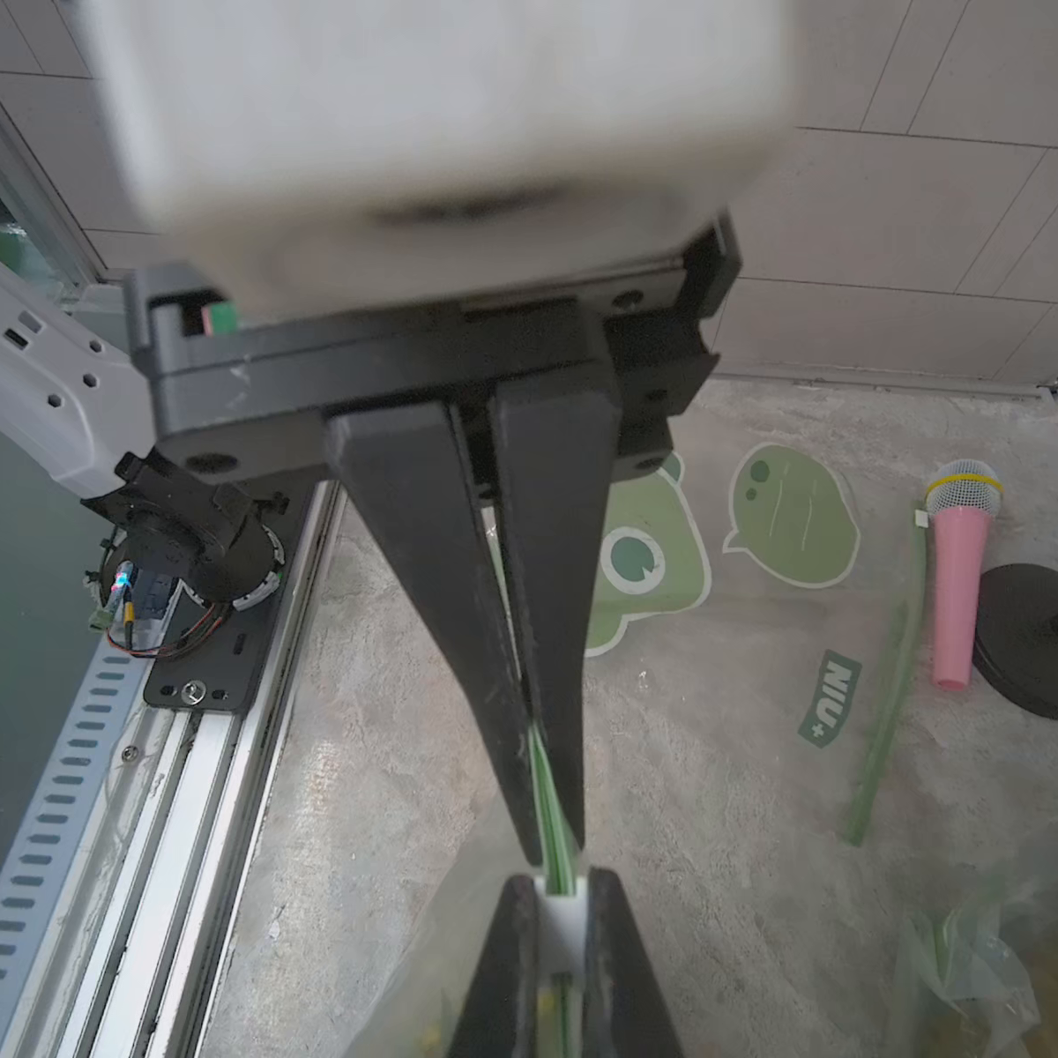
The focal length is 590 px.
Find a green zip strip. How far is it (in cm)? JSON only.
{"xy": [908, 614], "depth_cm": 46.1}
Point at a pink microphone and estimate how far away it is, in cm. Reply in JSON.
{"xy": [961, 501], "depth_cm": 46.7}
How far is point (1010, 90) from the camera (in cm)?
44.5
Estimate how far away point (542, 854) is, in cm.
10.0
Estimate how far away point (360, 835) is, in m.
0.382
